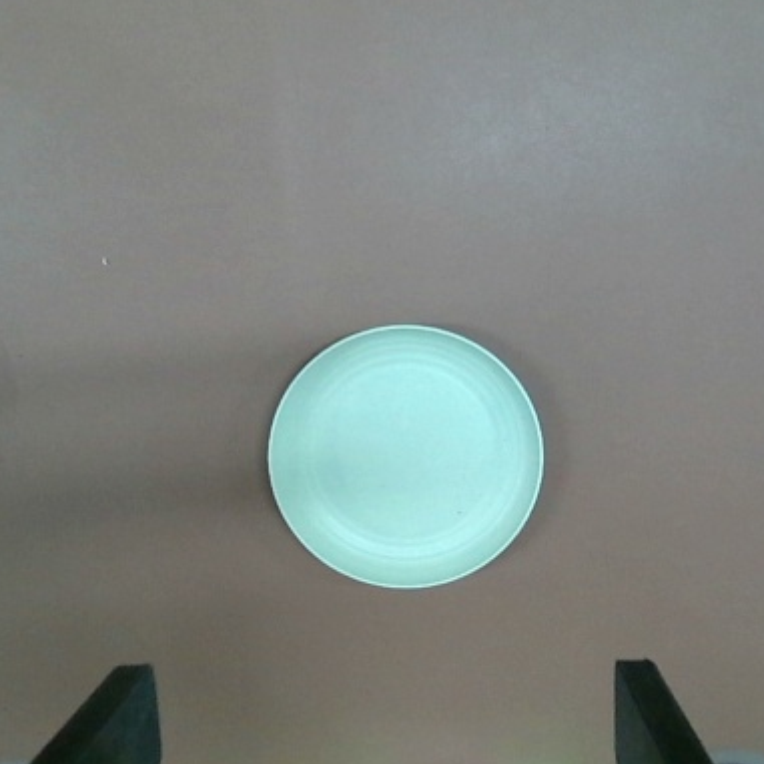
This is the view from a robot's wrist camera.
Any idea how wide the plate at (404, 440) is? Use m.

0.225 meters

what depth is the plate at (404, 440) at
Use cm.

65.2 centimeters

